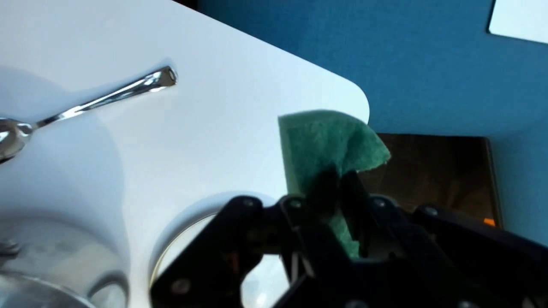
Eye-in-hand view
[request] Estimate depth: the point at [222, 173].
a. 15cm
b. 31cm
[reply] b
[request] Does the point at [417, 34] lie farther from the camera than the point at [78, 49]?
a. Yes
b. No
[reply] a
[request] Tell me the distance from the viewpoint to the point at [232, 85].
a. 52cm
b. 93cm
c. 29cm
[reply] c
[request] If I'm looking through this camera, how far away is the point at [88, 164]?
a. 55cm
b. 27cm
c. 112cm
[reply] b
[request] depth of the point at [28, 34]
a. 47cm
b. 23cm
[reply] b
